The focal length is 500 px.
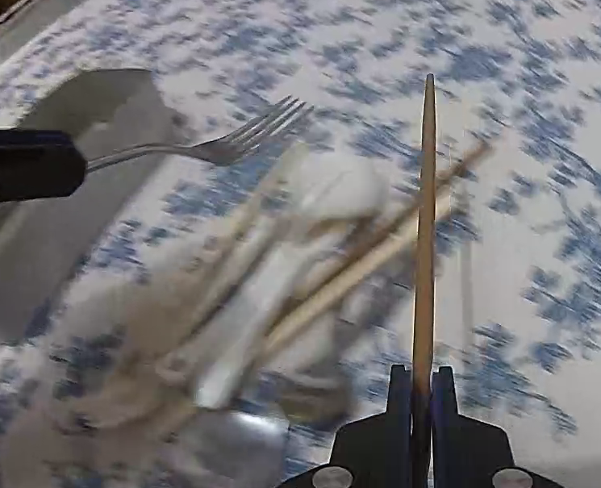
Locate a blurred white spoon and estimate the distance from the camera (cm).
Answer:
[335, 193], 26.4 cm

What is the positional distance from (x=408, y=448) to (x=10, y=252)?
0.257 metres

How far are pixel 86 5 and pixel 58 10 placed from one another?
0.100 m

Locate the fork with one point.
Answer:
[231,149]

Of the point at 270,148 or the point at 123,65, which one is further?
the point at 123,65

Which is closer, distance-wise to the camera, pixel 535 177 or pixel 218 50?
pixel 535 177

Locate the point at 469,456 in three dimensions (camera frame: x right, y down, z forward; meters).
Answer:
(0.030, 0.040, 0.084)

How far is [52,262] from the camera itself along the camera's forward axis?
28.6 centimetres

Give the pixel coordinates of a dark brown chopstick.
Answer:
(424, 218)

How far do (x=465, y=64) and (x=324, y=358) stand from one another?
0.864 ft

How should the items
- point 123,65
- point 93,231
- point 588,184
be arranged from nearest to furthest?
point 588,184
point 93,231
point 123,65

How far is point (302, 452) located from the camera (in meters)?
0.195

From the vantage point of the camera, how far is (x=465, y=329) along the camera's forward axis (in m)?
0.213

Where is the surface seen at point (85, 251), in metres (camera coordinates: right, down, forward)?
(-0.145, 0.004, 0.309)

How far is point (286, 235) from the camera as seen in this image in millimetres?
274

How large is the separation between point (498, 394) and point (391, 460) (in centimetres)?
12.4

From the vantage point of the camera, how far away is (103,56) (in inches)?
21.15

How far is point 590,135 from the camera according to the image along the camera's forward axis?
0.914 ft

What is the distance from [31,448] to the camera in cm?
22.4

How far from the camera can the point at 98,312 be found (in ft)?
0.897
